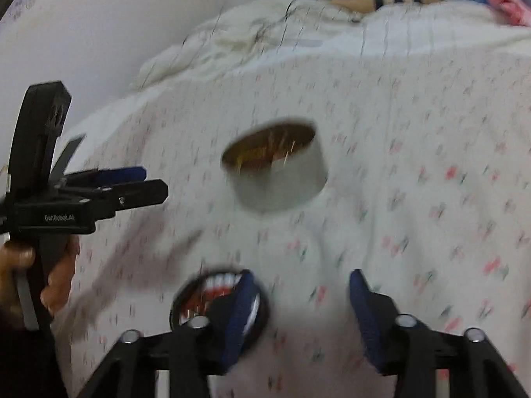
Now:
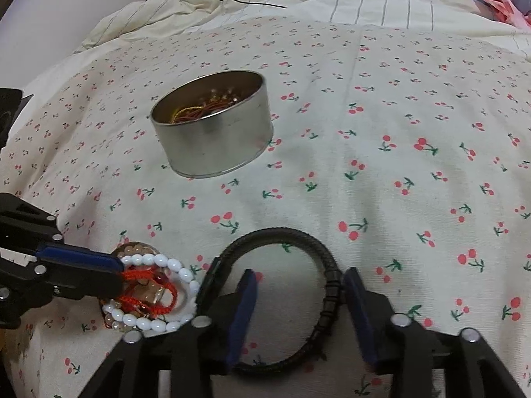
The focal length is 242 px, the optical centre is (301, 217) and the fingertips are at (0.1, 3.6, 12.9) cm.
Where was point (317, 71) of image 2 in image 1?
[359, 111]
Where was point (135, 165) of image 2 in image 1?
[207, 205]
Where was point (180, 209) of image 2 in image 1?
[256, 241]
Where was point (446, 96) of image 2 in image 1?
[473, 121]
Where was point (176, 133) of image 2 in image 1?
[248, 179]
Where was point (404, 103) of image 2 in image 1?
[436, 134]
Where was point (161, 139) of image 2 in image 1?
[234, 183]
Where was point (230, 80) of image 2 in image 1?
[285, 128]
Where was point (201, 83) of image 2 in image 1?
[260, 134]
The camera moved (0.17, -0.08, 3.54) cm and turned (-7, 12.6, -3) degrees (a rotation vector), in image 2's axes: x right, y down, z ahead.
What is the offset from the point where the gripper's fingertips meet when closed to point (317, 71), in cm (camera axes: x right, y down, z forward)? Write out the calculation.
In image 1: (359, 111)
Lens distortion: too large to triangulate
Estimated depth ≈ 23.7 cm
Right of the camera ≈ 1.9 cm
Down from the camera ≈ -16.5 cm
Offset = (right, down, depth) - fingertips = (1.9, -16.5, 23.7) - (0.1, 3.6, 12.9) = (1.8, -20.1, 10.8) cm
Would the fingertips close on that exact spot? no
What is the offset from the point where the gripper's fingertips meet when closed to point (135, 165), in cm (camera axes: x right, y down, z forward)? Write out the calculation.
In image 1: (207, 205)
Lens distortion: too large to triangulate
Estimated depth ≈ 18.1 cm
Right of the camera ≈ -15.3 cm
Down from the camera ≈ -4.8 cm
Offset = (right, down, depth) - fingertips = (-15.3, -4.8, 18.1) - (0.1, 3.6, 12.9) = (-15.4, -8.4, 5.2) cm
Would the fingertips close on that exact spot? no
